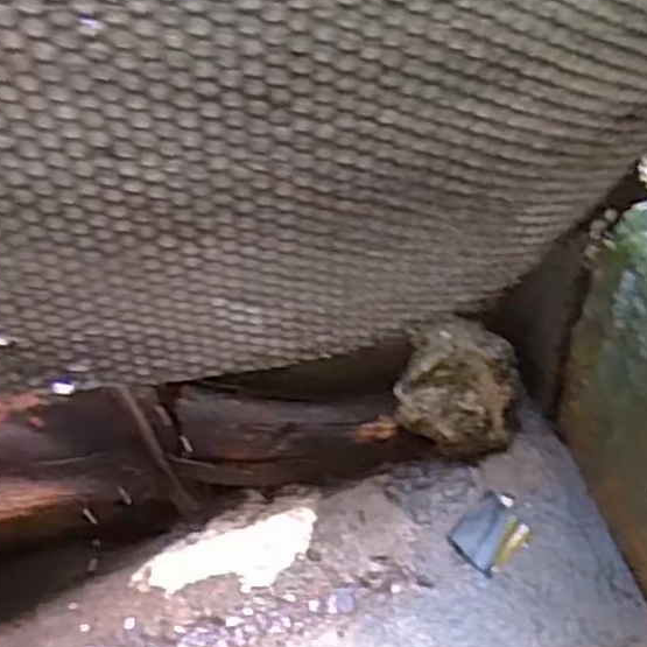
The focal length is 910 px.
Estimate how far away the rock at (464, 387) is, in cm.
100.0
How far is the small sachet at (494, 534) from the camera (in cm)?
98.1
